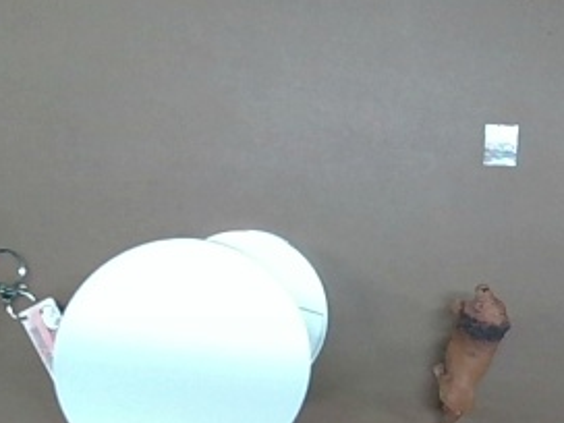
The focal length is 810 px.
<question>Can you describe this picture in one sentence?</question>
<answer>A brown animal figurine, a small shiny silver square, a keyring with a tag and two overlapping white round shapes are seen against a plain brown surface.</answer>
<question>Less than 30 centimeters between the lens and the lion statue located at column 467, row 363? Answer yes or no.</question>
<answer>No</answer>
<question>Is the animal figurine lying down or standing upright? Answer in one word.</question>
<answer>Lying</answer>
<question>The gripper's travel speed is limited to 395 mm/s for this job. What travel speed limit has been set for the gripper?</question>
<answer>The gripper's travel speed limit is 395 mm/s.</answer>
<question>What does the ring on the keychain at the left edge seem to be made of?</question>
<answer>Metal</answer>
